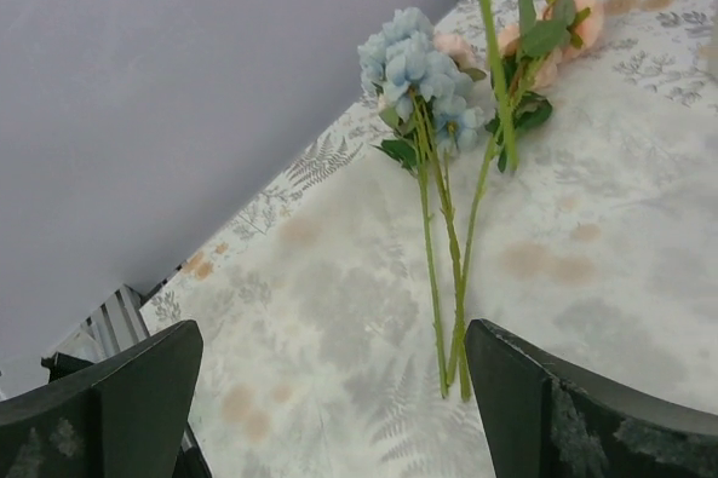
**Question:** For the next grasp on the green stem at <501, 80>, shift left or shift right?
A) right
B) left
**Answer:** A)

**Question:** Compute the distance along the gripper's forward axis from the finger tips to the green stem at <501, 80>.
A) 26.0 centimetres
B) 38.3 centimetres
C) 56.4 centimetres
**Answer:** B)

